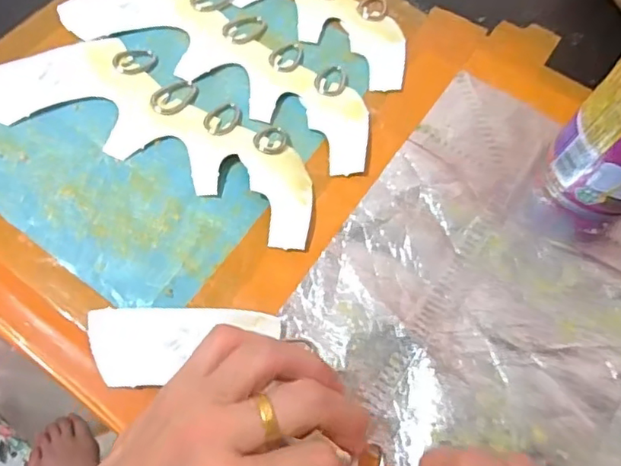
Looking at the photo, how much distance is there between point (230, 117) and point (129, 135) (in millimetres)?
64

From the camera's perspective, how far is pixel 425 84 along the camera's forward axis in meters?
0.392

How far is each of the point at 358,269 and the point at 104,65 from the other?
0.208 m

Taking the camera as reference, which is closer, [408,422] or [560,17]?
[408,422]

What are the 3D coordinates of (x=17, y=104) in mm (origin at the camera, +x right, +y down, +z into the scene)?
(-183, -80, 337)

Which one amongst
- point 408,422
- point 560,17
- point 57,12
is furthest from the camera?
point 560,17

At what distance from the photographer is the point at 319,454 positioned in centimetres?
23.5

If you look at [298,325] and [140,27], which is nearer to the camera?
[298,325]

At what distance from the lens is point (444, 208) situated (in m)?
0.350

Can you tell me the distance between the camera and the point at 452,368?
1.024 ft

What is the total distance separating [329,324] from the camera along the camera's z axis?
31.3cm

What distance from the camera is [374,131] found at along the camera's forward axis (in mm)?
367

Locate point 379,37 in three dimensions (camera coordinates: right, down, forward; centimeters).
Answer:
(4.5, -13.5, 40.1)

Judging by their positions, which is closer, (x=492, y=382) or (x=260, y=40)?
(x=492, y=382)

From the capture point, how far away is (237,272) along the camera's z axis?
315 mm

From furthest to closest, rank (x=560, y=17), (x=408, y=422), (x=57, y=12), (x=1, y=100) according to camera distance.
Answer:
1. (x=560, y=17)
2. (x=57, y=12)
3. (x=1, y=100)
4. (x=408, y=422)

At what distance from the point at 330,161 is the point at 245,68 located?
0.089 meters

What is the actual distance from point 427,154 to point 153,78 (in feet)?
0.596

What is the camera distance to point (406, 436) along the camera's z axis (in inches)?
11.56

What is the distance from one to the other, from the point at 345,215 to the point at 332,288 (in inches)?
1.81

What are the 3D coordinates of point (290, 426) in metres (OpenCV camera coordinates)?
(-0.009, 0.077, 0.230)

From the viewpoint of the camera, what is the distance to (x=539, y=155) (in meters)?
0.380

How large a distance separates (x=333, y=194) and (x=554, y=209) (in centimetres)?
13.6
